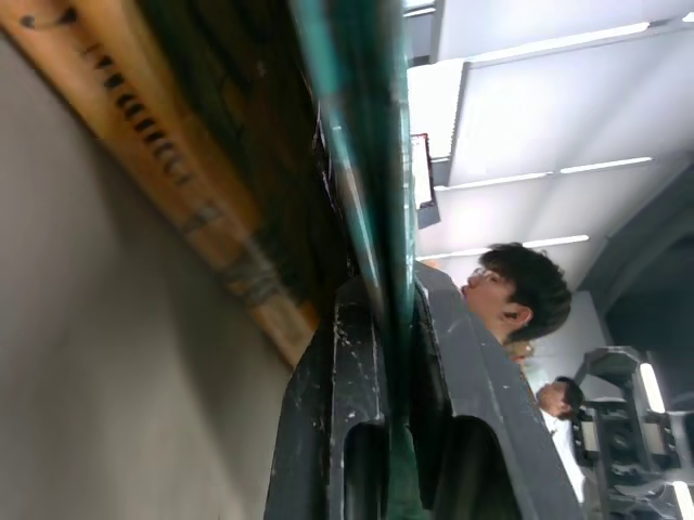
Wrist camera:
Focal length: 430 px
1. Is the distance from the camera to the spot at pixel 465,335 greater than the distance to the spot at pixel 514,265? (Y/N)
N
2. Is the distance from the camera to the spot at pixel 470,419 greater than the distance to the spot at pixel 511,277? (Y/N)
N
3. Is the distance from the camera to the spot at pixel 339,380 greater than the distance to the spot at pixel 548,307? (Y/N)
N
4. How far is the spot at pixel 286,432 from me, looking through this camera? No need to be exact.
6 cm
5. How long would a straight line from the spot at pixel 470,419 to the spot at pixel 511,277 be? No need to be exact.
103 cm
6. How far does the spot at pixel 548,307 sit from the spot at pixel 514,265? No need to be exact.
12 cm
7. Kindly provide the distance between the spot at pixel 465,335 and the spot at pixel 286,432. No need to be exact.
3 cm
